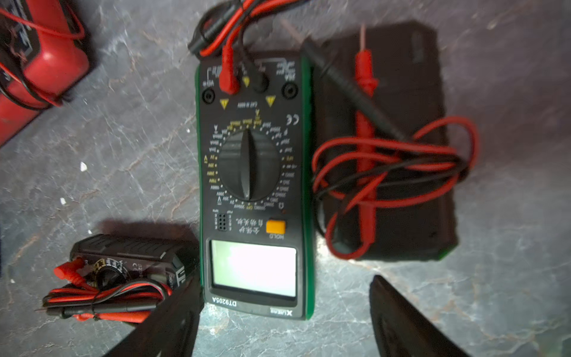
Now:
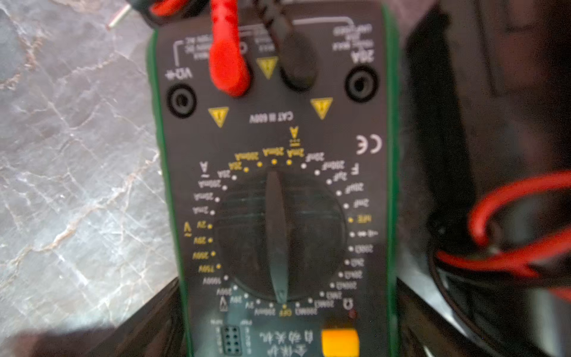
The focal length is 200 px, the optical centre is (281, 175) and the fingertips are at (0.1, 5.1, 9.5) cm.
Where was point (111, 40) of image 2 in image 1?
[171, 58]
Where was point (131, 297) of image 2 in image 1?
[164, 204]
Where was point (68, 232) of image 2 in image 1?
[137, 161]
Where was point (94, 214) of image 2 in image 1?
[151, 152]
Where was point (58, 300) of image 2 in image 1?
[127, 201]
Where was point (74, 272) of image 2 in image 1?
[137, 185]
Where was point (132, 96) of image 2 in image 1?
[178, 88]
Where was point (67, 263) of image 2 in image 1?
[134, 179]
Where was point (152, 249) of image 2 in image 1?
[179, 175]
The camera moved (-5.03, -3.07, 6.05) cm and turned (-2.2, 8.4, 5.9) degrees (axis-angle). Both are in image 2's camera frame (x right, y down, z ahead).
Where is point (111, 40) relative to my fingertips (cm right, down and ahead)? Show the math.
In image 1: (171, 58)
Lens distortion: small
Corrected for the turn = (171, 58) rotated by (2.2, -8.4, -5.9) degrees = (112, 49)
Disparity in y = 49 - 40 = 9 px, too small to triangulate
Depth by eye ≈ 8.6 cm
Right of the camera ≈ -7.3 cm
Down from the camera ≈ -5.4 cm
Offset = (right, down, depth) - fingertips = (-7.3, -5.4, 8.6) - (0.1, 5.1, 9.5) = (-7.4, -10.5, -0.9) cm
Is that point where the fingertips would close? no
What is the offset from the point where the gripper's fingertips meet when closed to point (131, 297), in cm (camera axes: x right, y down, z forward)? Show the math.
In image 1: (164, 204)
Lens distortion: small
Corrected for the turn = (164, 204) rotated by (2.2, -8.4, -5.9) degrees = (125, 213)
Disparity in y = 213 - 297 = -84 px
Pixels from centre = 213 - 175 = 38 px
Depth = (focal length · move down - pixels from centre · move ahead) / disparity = (200 · (-3.07) - 38 · 6.05) / (-84) = (-614 - 229.9) / (-84) = -843.9 / (-84) = 10.0 cm
Right of the camera ≈ -7.5 cm
Down from the camera ≈ 5.7 cm
Offset = (right, down, depth) - fingertips = (-7.5, 5.7, 10.0) - (0.1, 5.1, 9.5) = (-7.6, 0.6, 0.5) cm
Is that point where the fingertips would close? no
